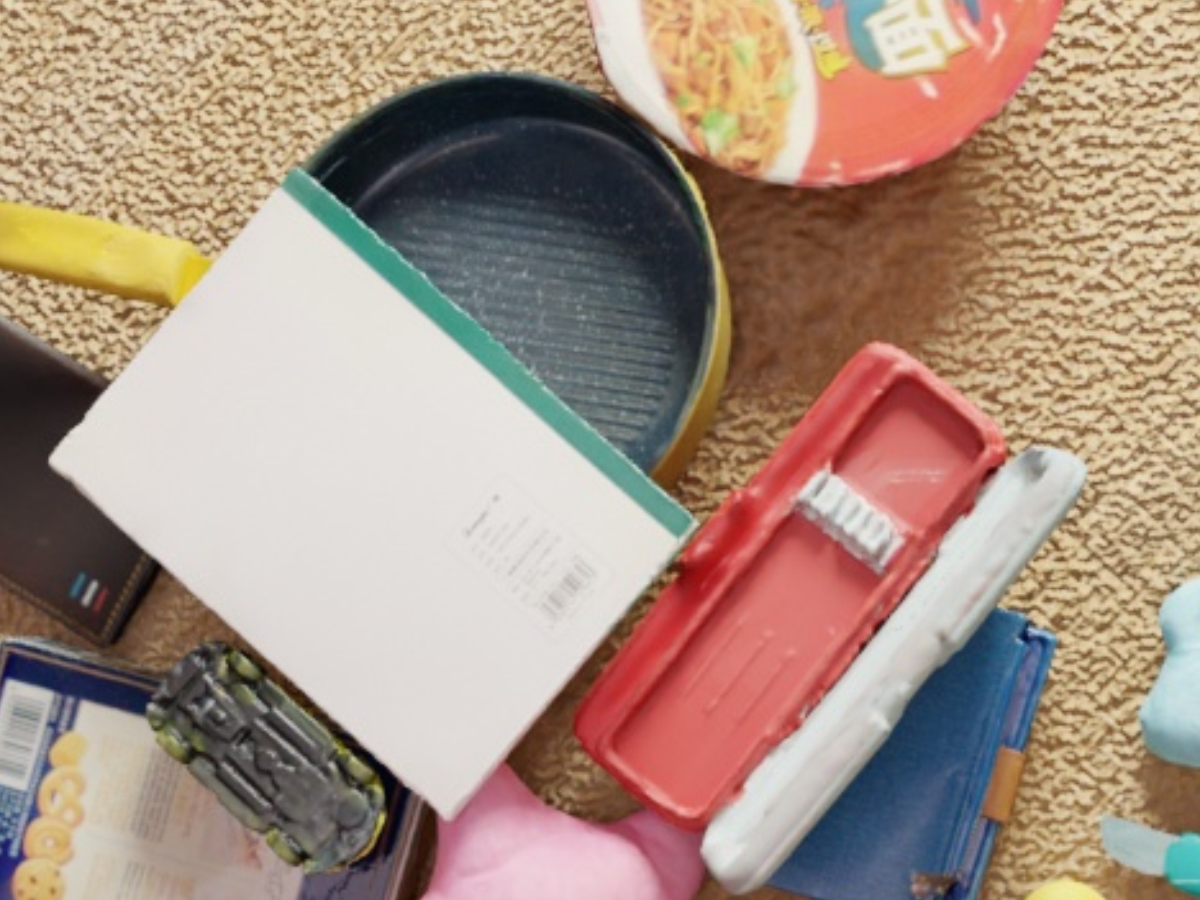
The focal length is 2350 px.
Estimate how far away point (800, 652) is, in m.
0.852
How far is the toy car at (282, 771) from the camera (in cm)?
90.1
